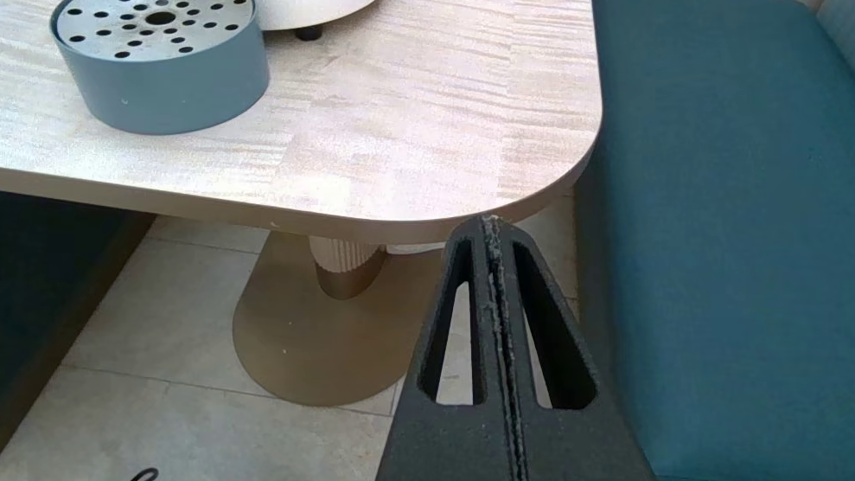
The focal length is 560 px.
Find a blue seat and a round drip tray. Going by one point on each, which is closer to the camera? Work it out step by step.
Blue seat: pixel (785, 271), depth ≈ 64.2 cm
Round drip tray: pixel (155, 28), depth ≈ 35.3 cm
Depths: 35.3 < 64.2
Closer to the camera: round drip tray
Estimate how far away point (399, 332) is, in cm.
98.8
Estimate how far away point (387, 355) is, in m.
0.960
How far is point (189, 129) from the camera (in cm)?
38.5
